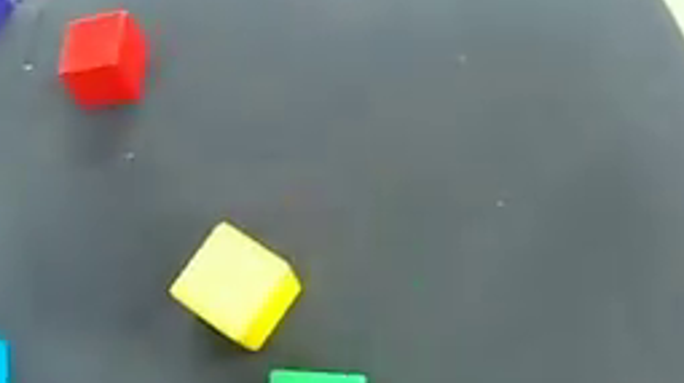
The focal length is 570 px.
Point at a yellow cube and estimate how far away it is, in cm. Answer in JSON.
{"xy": [240, 287], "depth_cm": 18.1}
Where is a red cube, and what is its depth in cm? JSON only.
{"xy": [103, 60], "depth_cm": 21.3}
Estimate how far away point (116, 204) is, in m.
0.226
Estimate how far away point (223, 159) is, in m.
0.229
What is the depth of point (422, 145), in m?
0.227
